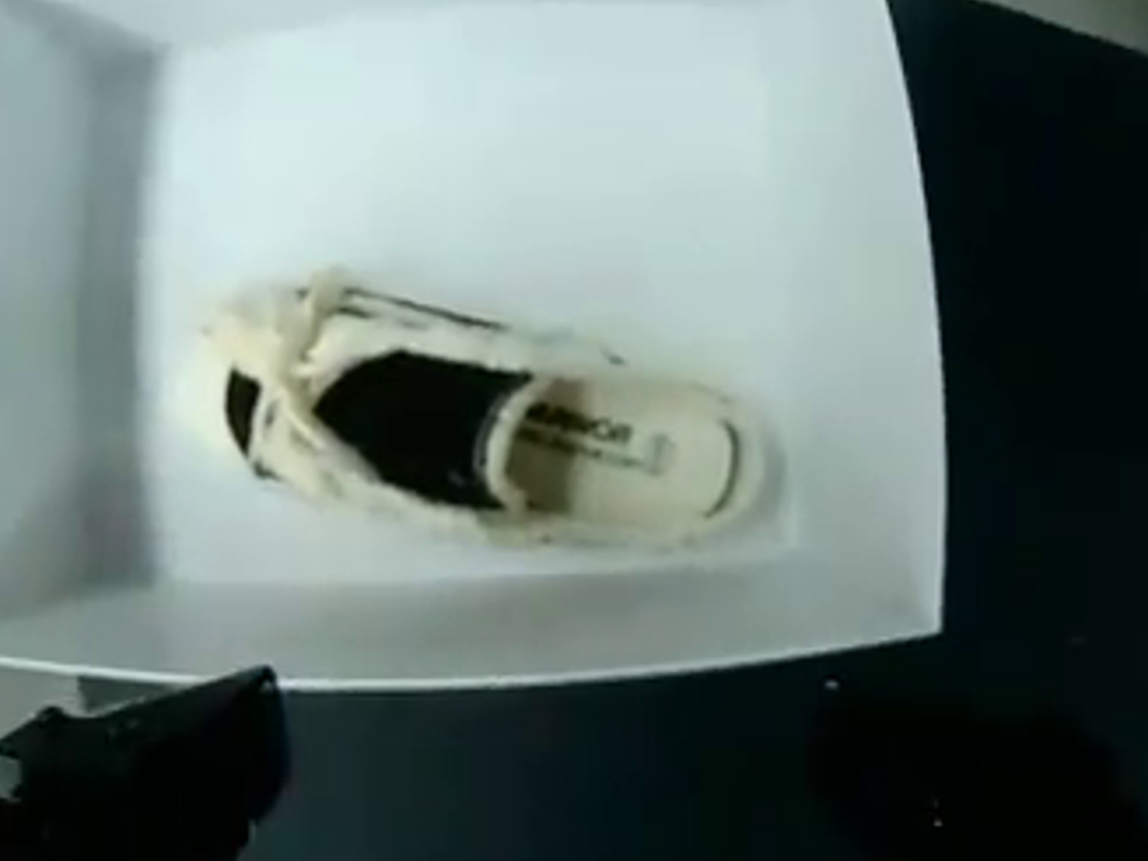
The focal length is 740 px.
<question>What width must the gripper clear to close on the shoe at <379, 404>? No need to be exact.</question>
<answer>8 centimetres</answer>
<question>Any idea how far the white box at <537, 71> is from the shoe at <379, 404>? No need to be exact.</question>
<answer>19 centimetres</answer>
